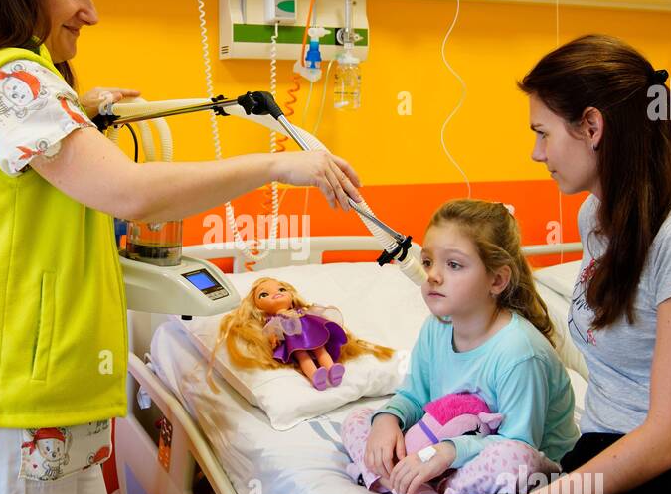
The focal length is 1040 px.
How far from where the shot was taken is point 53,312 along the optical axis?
5.52ft

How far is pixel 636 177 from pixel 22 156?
3.19ft

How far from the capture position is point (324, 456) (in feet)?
6.89

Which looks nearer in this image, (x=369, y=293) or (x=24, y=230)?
(x=24, y=230)

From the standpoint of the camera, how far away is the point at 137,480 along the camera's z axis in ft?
8.68

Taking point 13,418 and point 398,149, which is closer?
point 13,418

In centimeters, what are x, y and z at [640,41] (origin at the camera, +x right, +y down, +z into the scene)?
(108, -73, 384)

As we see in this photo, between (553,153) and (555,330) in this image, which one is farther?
(555,330)

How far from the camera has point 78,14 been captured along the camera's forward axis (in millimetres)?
1797

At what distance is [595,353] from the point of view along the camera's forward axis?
182cm

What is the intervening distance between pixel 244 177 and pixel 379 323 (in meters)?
1.19

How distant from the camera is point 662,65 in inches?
154

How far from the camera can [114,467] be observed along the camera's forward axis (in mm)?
3016

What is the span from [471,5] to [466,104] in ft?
1.05

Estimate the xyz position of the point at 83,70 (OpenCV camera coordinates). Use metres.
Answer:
(-0.69, -0.49, 2.84)

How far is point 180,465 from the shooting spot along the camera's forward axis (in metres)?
2.33

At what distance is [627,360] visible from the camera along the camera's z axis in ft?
5.79

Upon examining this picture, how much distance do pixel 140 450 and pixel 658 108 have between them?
151 cm

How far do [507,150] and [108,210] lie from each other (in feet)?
7.30

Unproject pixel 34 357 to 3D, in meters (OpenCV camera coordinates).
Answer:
(-0.49, 0.18, 1.67)

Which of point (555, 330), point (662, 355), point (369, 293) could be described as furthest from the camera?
point (369, 293)

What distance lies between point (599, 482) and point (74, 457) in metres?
0.86

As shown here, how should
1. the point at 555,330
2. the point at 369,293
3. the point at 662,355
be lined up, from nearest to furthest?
the point at 662,355 → the point at 555,330 → the point at 369,293
